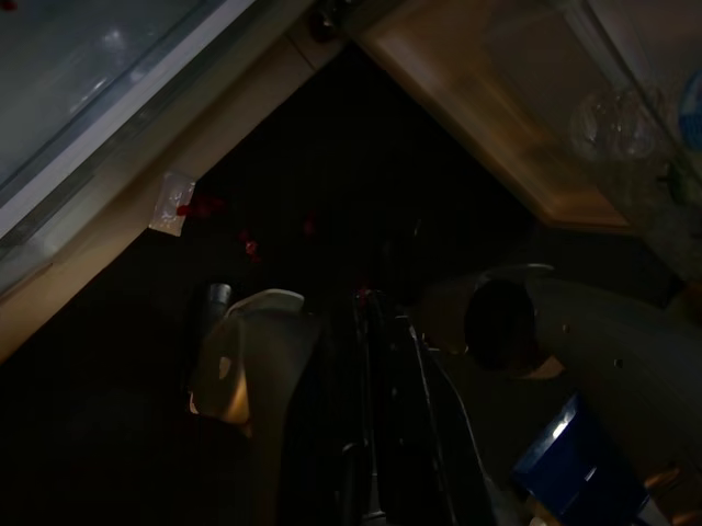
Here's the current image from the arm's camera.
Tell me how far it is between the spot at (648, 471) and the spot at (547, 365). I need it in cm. That's roughly 11.0 cm.
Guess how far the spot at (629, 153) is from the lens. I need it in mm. The spot at (629, 153) sits about 279 mm away.
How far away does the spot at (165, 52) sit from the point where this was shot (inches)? 8.4 in, roughly.
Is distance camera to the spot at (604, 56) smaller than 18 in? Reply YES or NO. YES
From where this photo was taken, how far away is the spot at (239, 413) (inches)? Close to 11.7 in.
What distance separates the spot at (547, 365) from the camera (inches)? 12.7 in, roughly.
